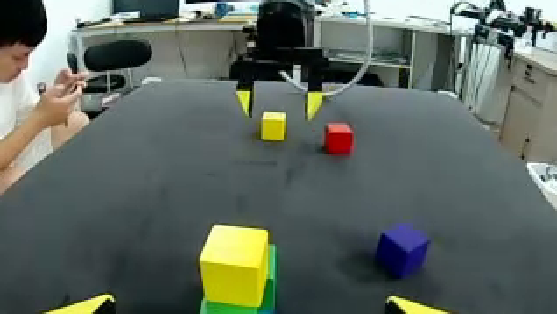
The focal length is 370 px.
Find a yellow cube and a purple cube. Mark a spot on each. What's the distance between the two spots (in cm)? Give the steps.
Yellow cube: pixel (237, 251), depth: about 18.3 cm
Purple cube: pixel (403, 246), depth: about 26.5 cm
Difference across the image: about 12.8 cm
Depth difference = 26.5 - 18.3 = 8.2 cm
Straight-line distance = sqrt(difference across the image^2 + depth difference^2) = sqrt(12.8^2 + 8.2^2) = 15.2 cm
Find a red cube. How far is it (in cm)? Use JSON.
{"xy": [338, 134], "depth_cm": 46.4}
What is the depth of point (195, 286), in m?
0.277
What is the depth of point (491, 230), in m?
0.318
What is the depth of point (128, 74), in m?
2.572
